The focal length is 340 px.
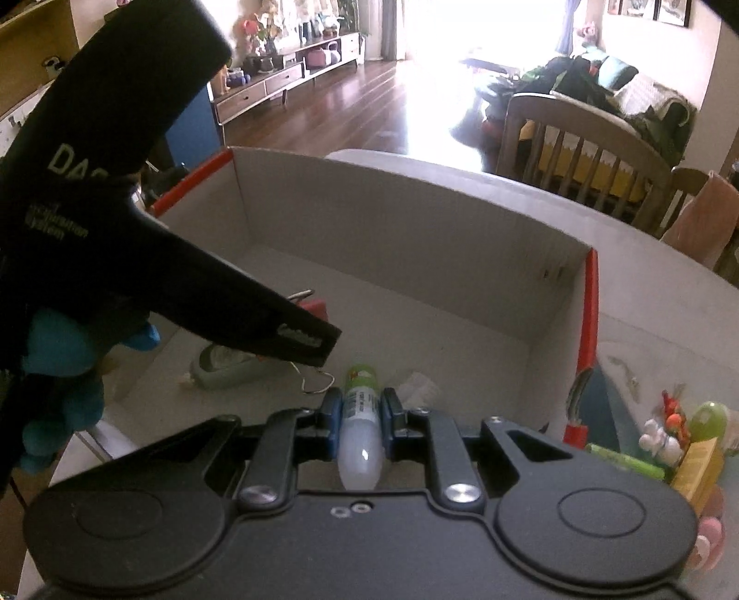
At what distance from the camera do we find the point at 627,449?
0.20 metres

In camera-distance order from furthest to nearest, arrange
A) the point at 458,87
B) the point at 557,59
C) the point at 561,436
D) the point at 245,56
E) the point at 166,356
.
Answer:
the point at 458,87 > the point at 245,56 > the point at 557,59 > the point at 166,356 > the point at 561,436

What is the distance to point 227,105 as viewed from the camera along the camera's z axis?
1.91 metres

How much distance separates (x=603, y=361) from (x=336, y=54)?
3.86 metres

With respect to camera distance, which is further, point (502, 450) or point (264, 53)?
point (264, 53)

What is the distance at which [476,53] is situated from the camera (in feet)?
7.72

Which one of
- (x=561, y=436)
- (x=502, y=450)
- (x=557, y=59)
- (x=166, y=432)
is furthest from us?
(x=557, y=59)

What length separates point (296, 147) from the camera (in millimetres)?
2018

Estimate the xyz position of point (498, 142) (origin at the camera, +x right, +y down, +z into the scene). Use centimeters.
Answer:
(91.9, -117.3, 198.9)

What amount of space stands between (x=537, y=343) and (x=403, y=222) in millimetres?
136

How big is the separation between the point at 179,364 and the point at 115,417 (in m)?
0.07

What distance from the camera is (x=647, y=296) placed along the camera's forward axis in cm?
28.5

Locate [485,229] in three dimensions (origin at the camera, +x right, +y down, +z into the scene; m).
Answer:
(0.077, -0.054, 0.202)

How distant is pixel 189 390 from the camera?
234 millimetres

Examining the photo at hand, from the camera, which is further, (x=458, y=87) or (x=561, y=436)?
(x=458, y=87)

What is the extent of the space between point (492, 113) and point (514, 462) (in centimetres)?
245.0

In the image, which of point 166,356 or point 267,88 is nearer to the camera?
point 166,356

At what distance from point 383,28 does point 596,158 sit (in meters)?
4.20

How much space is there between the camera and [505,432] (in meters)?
0.08

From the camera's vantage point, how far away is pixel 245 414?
0.739 ft

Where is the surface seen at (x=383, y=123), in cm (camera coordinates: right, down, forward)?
(14.8, -139.0, 221.9)

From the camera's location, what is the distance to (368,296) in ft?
0.94

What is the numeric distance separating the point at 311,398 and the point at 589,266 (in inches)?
7.80
